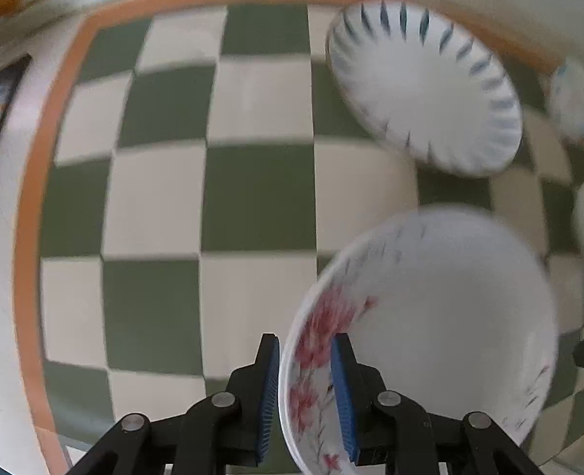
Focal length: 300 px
Distance to the surface at (x=245, y=46) exceeds distance to the surface at (x=435, y=423) by how much? Tell me briefly. Answer: By about 16.2 cm.
Is the gap between the camera and the surface at (x=349, y=169) smaller than 14 cm? Return a boolean. Answer: False
Now find how far the surface at (x=175, y=319) is from the surface at (x=75, y=226). Tell me briefly. Answer: Best guess: 11.3 cm.
